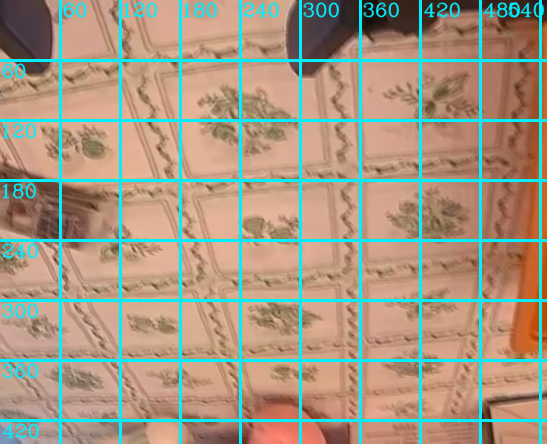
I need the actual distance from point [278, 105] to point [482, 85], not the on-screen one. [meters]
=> 0.111
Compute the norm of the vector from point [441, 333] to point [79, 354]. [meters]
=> 0.302
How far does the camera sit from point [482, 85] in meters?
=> 0.314
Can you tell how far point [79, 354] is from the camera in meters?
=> 0.505
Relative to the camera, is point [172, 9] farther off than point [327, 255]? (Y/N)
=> N
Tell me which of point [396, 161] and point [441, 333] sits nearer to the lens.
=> point [396, 161]
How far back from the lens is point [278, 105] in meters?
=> 0.323
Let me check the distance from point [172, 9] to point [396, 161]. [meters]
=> 0.153
